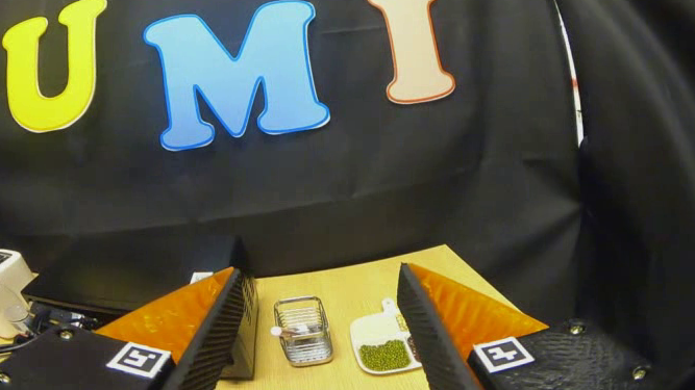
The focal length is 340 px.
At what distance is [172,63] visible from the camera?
523 mm

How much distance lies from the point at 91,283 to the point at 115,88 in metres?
0.422

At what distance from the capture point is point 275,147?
0.620 meters

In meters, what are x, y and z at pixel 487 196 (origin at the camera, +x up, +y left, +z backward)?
(-0.015, -0.328, -0.742)

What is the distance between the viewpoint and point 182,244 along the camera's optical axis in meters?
0.523

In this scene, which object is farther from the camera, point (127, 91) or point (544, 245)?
point (544, 245)

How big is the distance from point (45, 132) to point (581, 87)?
1221mm

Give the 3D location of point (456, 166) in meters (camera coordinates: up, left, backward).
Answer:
(0.063, -0.244, -0.714)

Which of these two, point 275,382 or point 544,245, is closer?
point 275,382

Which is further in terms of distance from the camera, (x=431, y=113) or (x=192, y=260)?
(x=431, y=113)

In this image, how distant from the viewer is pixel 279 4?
53.5 centimetres

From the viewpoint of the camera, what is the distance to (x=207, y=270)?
42.4cm

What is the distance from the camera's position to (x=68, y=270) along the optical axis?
0.391m

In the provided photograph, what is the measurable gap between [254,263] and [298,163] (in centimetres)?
26.3

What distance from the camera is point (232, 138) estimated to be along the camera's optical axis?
59.7cm

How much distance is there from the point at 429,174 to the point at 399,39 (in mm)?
330

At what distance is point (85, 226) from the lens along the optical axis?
56.7 cm

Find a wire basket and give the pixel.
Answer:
(302, 330)
